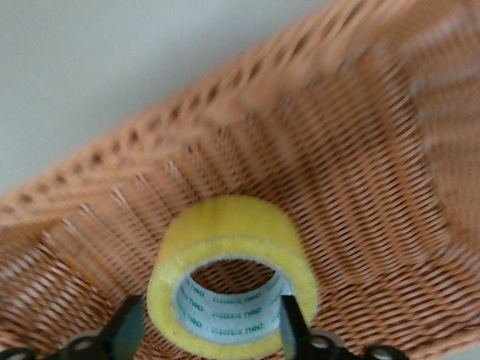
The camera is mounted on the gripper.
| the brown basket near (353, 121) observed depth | 213 mm |
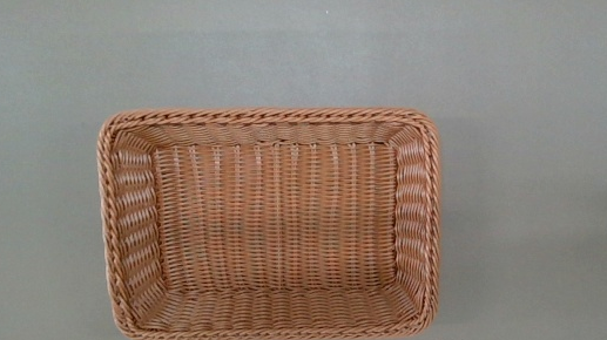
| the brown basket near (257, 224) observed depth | 516 mm |
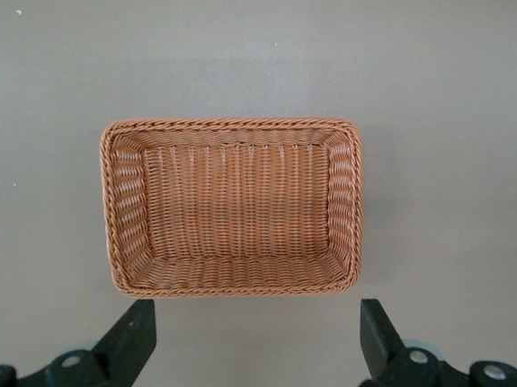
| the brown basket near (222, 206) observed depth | 516 mm |
